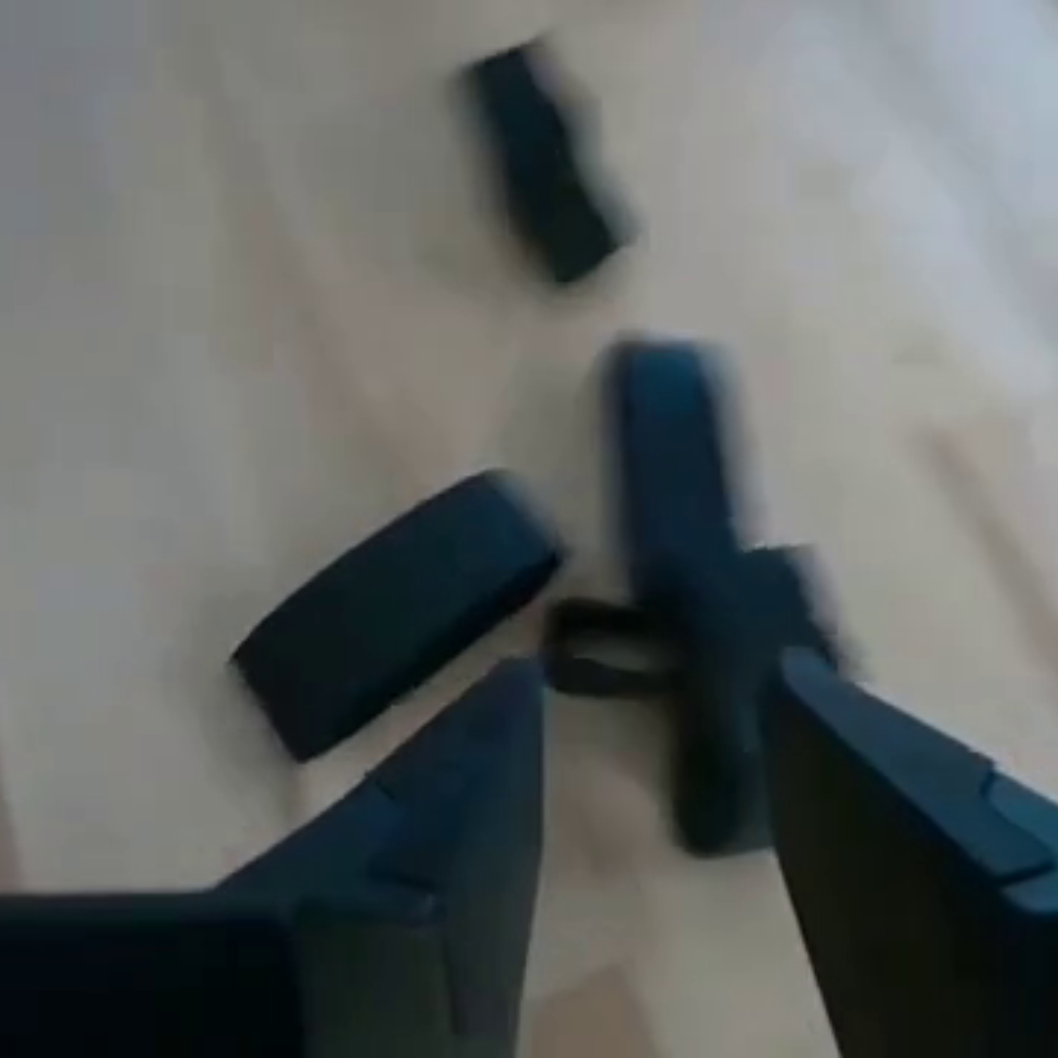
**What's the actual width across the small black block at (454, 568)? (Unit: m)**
0.024 m

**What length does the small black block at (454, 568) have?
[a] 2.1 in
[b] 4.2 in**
a

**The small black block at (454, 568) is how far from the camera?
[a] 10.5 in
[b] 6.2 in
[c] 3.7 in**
b

